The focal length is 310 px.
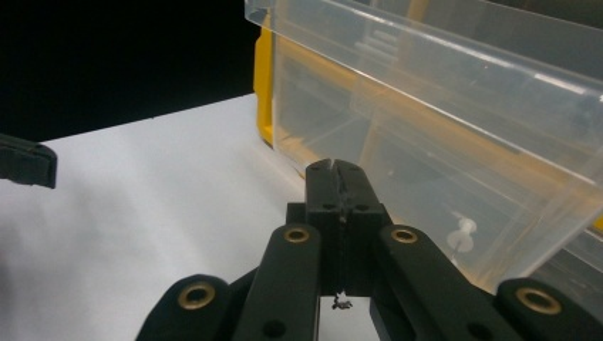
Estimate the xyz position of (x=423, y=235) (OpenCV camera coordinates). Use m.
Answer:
(0.029, 0.016, 0.074)

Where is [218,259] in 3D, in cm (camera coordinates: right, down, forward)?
(-6.3, 6.8, 23.5)

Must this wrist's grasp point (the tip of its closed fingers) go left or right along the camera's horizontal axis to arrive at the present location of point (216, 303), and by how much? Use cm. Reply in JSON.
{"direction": "left", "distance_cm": 2.4}

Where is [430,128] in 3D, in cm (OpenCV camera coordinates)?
(8.3, -2.6, 19.7)

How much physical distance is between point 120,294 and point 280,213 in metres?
0.13

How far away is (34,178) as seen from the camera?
16.8 cm

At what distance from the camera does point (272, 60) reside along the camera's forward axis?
29.0 centimetres

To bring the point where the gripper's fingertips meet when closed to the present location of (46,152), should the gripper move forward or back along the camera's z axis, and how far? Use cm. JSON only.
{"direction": "forward", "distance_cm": 5.3}

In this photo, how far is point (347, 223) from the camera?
0.265 feet

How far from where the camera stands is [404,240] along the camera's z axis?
0.07 meters

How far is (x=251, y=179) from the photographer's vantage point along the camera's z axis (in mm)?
305

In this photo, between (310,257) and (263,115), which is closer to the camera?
(310,257)

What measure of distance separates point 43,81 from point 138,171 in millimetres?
332

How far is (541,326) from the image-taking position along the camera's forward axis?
5.1 cm

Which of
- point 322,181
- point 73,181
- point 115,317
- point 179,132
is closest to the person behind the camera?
point 322,181

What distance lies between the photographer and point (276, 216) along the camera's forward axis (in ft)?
0.90

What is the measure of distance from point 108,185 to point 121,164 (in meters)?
0.03

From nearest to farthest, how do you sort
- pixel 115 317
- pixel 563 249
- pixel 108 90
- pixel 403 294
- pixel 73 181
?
pixel 403 294 → pixel 563 249 → pixel 115 317 → pixel 73 181 → pixel 108 90

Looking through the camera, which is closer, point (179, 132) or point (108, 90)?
point (179, 132)

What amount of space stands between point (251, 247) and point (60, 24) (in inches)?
19.01

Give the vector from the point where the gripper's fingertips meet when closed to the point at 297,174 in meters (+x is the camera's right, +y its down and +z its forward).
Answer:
(-0.012, -0.002, 0.208)

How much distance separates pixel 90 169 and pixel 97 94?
0.32 m

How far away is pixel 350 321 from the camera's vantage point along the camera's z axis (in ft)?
0.69

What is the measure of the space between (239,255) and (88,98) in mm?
465

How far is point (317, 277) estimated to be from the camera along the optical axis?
60 millimetres

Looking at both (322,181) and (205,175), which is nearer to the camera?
(322,181)

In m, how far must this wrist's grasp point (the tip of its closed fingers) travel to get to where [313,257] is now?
0.05
